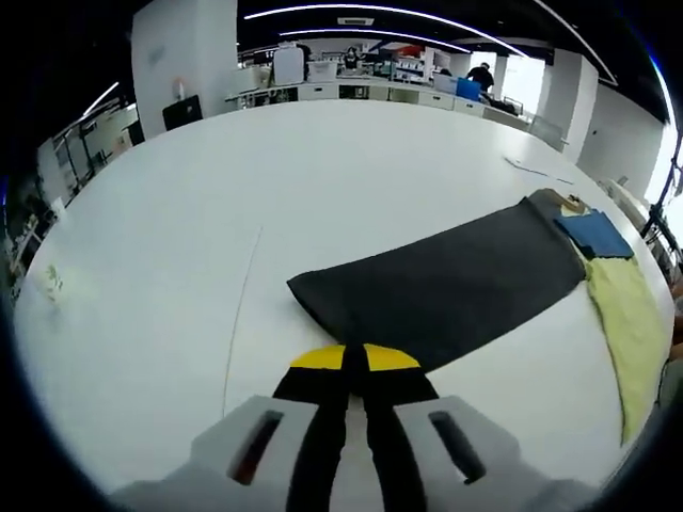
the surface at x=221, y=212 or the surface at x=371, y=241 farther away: the surface at x=221, y=212
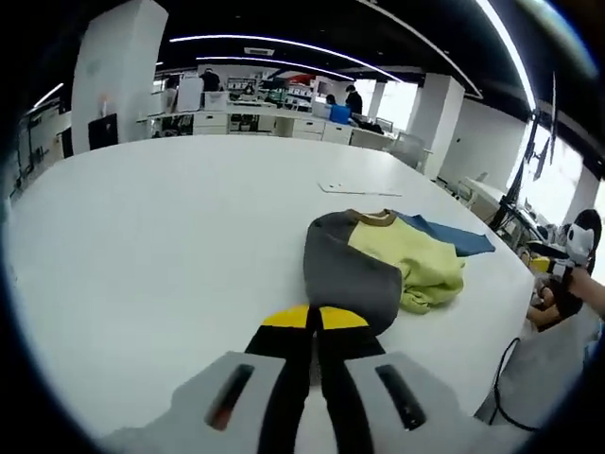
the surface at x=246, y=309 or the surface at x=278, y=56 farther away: the surface at x=278, y=56
